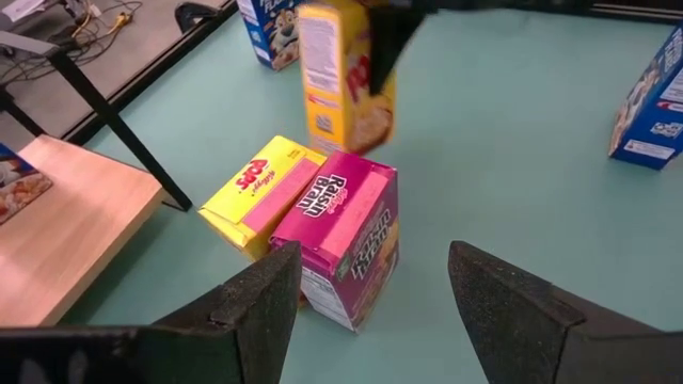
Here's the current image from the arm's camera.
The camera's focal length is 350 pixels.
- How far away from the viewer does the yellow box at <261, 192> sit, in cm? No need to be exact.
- 20 centimeters
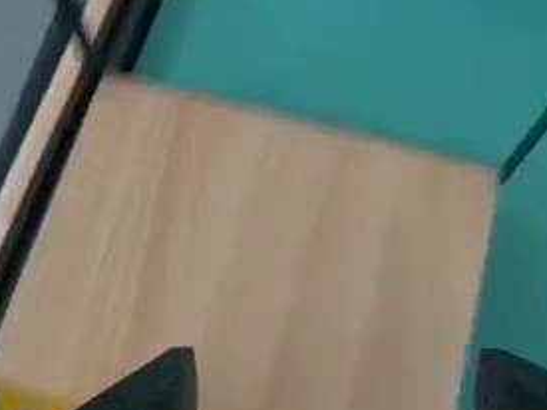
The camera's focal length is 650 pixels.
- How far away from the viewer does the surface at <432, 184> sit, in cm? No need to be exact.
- 30 centimeters
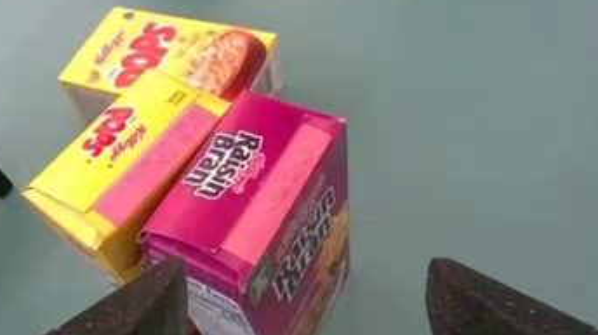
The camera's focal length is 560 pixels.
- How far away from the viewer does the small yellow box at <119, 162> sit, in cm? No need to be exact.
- 19 centimeters
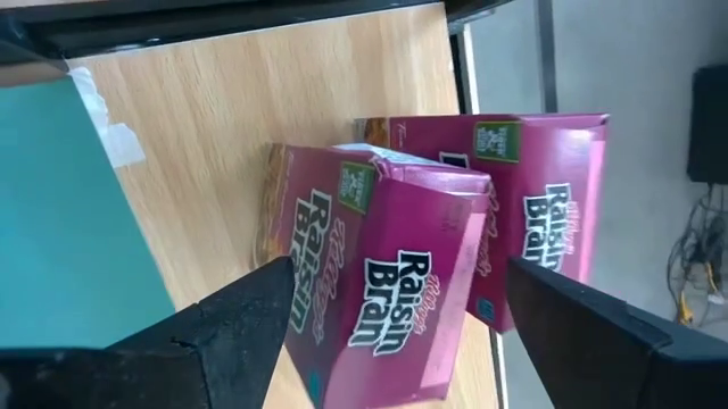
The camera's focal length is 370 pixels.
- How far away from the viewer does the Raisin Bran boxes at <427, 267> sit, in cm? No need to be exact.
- 10 centimeters
